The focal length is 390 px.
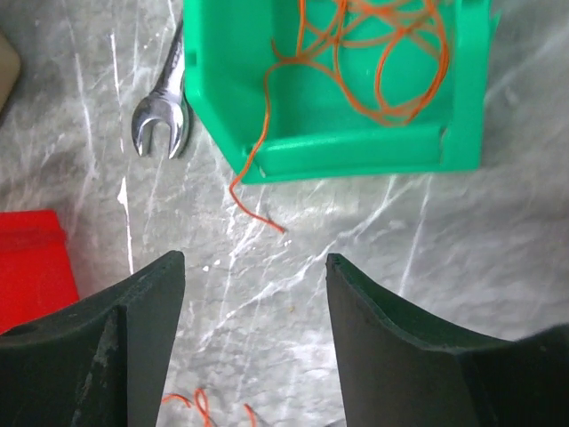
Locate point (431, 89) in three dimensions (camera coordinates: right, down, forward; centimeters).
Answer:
(7.6, -6.4, 20.2)

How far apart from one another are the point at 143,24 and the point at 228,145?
5.92 inches

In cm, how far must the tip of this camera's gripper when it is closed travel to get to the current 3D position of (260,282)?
10.8

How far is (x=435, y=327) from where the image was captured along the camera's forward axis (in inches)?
3.07

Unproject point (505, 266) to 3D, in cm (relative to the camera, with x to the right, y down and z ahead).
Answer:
(11.2, 2.7, 20.0)

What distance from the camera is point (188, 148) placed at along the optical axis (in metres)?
0.269

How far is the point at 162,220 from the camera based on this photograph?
28.1cm

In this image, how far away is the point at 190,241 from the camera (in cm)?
27.3

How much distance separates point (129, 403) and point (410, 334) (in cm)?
6.6

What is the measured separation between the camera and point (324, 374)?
241mm

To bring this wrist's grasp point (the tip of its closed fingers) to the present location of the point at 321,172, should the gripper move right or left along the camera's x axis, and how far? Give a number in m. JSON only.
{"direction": "right", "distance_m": 0.031}

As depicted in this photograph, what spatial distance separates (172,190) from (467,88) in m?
0.200

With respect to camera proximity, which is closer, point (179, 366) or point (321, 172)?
point (321, 172)

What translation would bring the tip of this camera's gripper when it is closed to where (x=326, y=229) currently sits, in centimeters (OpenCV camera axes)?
(3.7, -0.9, 8.5)

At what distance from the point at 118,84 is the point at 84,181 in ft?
0.276

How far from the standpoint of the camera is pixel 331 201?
232 mm

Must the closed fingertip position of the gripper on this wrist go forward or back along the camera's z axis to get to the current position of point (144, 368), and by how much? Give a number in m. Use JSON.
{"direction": "back", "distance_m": 0.048}

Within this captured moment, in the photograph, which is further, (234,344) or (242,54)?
(234,344)

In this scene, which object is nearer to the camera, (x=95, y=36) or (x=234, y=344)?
(x=234, y=344)

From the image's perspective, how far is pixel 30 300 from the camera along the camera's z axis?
275 mm

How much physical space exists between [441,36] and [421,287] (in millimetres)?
133

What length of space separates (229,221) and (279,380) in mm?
109

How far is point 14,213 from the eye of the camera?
290mm

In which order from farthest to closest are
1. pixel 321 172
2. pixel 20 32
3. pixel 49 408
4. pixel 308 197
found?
pixel 20 32
pixel 308 197
pixel 321 172
pixel 49 408

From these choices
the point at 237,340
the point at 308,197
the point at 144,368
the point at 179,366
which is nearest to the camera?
the point at 144,368

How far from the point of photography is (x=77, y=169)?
0.312 m

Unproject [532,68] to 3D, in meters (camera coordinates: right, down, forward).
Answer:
(0.121, -0.071, 0.191)
